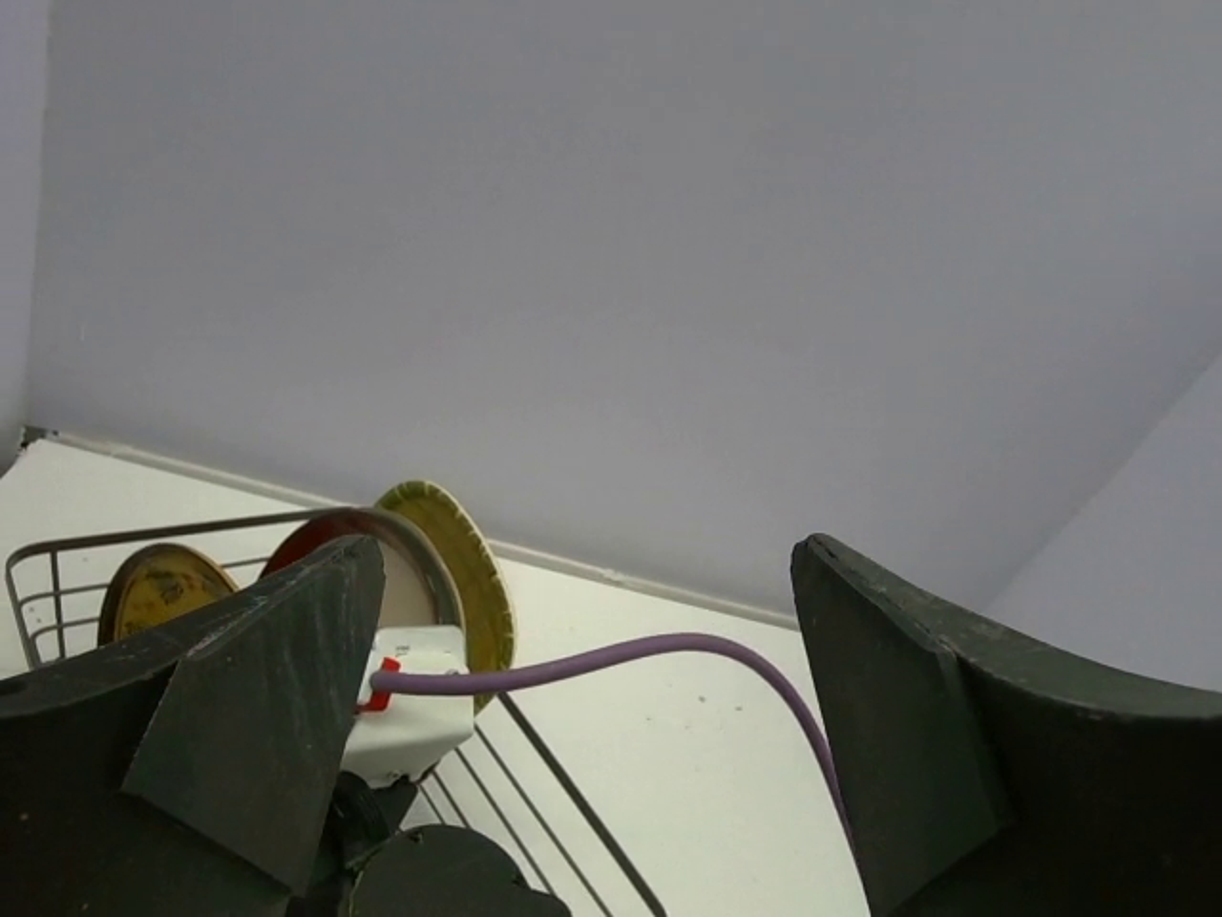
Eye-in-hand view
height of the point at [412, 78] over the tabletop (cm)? about 41.7 centimetres
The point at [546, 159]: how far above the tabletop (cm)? about 40.3 centimetres
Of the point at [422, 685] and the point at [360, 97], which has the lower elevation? the point at [422, 685]
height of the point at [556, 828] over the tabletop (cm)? about 0.0 centimetres
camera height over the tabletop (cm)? about 49.1 centimetres
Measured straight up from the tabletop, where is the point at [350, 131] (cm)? about 35.9 centimetres
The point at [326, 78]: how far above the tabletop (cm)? about 39.0 centimetres
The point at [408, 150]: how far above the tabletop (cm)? about 36.4 centimetres
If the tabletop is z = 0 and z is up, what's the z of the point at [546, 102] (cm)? about 44.4 centimetres
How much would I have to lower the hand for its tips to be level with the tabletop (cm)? about 41.1 centimetres
